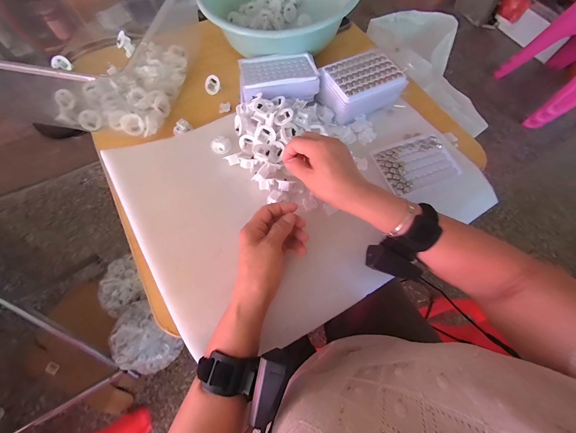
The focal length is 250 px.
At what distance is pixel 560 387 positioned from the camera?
19.5cm

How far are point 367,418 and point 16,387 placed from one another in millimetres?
1242

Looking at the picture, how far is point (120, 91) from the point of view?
45.0 centimetres

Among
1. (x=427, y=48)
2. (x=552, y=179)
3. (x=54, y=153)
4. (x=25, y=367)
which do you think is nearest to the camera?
(x=427, y=48)

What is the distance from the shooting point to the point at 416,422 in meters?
0.199

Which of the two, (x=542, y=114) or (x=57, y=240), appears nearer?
(x=57, y=240)

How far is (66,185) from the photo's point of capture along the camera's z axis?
1253 mm

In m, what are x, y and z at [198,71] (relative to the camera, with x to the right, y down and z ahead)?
(-0.171, -0.275, 0.478)

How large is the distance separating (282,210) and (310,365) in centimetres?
22.7

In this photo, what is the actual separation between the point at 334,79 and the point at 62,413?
1275 mm

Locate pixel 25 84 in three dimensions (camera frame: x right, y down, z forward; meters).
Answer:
(-1.508, -0.756, 1.440)

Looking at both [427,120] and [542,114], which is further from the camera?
[542,114]

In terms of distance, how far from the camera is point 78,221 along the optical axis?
3.834ft

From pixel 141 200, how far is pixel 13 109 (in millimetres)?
1859

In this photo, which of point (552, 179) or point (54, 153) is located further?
point (54, 153)

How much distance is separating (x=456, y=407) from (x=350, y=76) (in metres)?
0.449

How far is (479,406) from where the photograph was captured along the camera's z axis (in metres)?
0.187

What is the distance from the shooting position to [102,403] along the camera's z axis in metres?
0.859

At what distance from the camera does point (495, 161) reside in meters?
1.324

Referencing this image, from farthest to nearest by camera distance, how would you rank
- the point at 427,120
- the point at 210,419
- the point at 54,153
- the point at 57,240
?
the point at 54,153, the point at 57,240, the point at 427,120, the point at 210,419

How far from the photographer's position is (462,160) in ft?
1.392

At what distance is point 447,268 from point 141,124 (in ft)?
1.621

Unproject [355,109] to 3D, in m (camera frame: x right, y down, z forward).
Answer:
(0.114, -0.180, 0.424)
